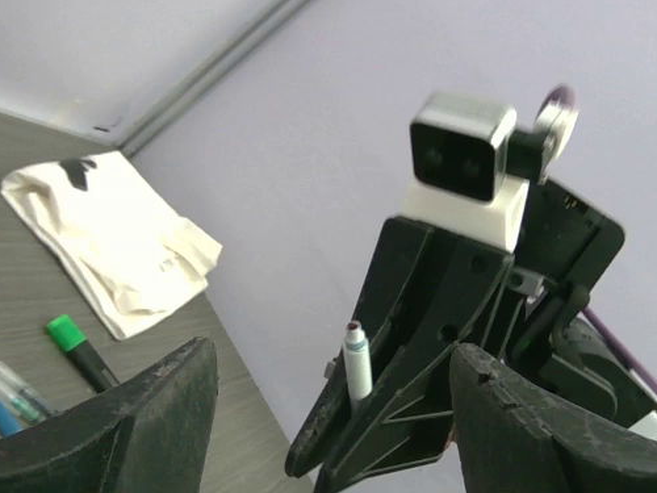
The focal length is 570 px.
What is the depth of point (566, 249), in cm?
31.1
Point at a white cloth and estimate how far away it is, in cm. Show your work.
Pixel: (138, 255)
Opposite edges: (63, 160), (179, 306)
Span in the image = √((179 − 63)² + (306 − 160)²) = 186 px
Actual span ≈ 22.3 cm
Depth = focal length × actual span ÷ span in the image = 570 × 22.3 ÷ 186 = 68.3 cm
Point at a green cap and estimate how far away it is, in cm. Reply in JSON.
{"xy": [65, 331], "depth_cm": 54.4}
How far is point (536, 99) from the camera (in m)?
0.73
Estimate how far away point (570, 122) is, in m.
0.26
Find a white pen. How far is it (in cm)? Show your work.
Pixel: (355, 345)
Opposite edges: (351, 322), (362, 398)
Span in the image = √((362 − 351)² + (398 − 322)²) = 77 px
Actual span ≈ 3.1 cm
Depth = focal length × actual span ÷ span in the image = 570 × 3.1 ÷ 77 = 22.9 cm
